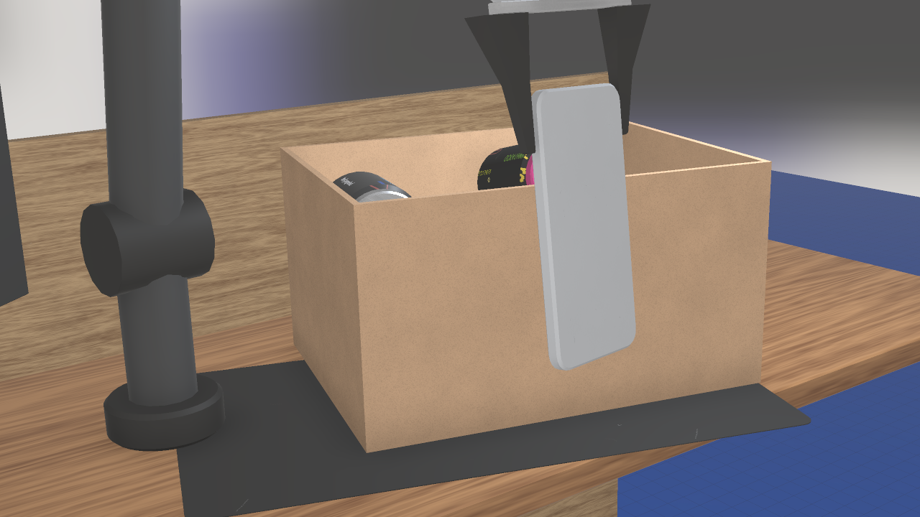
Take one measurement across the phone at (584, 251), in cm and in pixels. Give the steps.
Physical span ~ 14.3 cm
Edges: (572, 86), (592, 360)
Span in pixels = sqrt((592 - 572)**2 + (360 - 86)**2) = 275 px
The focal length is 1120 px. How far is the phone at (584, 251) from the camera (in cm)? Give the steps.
Depth = focal length * physical span / span in pixels = 1120 * 14.3 / 275 = 58.2 cm
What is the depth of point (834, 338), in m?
1.216
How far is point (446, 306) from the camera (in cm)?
96.1
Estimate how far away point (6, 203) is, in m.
1.156
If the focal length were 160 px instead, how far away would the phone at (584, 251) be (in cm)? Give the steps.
Depth = focal length * physical span / span in pixels = 160 * 14.3 / 275 = 8.3 cm
